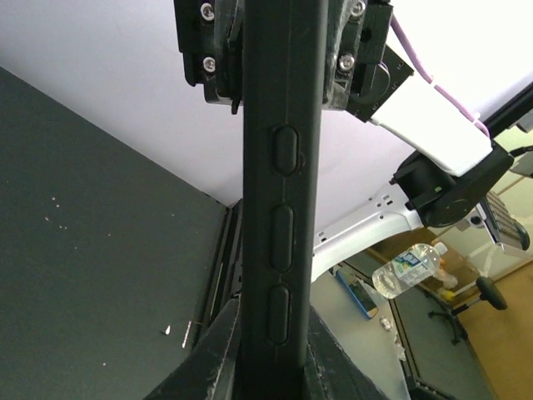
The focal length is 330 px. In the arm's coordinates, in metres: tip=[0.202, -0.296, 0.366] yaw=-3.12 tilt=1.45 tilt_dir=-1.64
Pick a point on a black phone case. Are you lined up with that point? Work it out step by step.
Black phone case: pixel (281, 208)
Going straight down, the gripper lands: below the image
Offset right in the image ≈ -0.026 m
Offset up in the image ≈ -0.012 m, after correcting for the viewing angle (in raw pixels, the point is above the landing spot)
Image right, in the arm's axes = (cos(yaw), sin(yaw)) = (cos(-3.12), sin(-3.12)) = (-1.000, -0.022)
Image up, in the arm's axes = (-sin(yaw), cos(yaw)) = (0.022, -1.000)
Move = offset right × image right + offset up × image up = -0.026 × (-1.000, -0.022) + (-0.012) × (0.022, -1.000) = (0.026, 0.013) m
New position = tip + move = (0.202, -0.296) + (0.026, 0.013) = (0.228, -0.283) m
Length of the move = √(0.026² + 0.013²) = 0.029 m
Lined up (within 0.02 m)? 0.029 ≥ 0.02, so no
